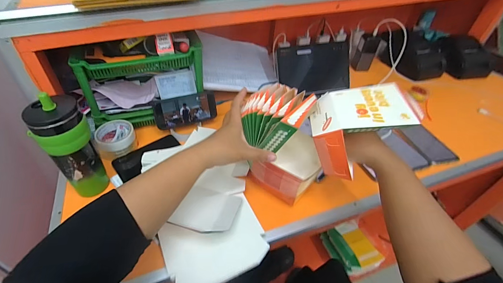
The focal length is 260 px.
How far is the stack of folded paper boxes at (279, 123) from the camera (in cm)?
48.3
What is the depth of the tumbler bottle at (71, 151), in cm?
49.6
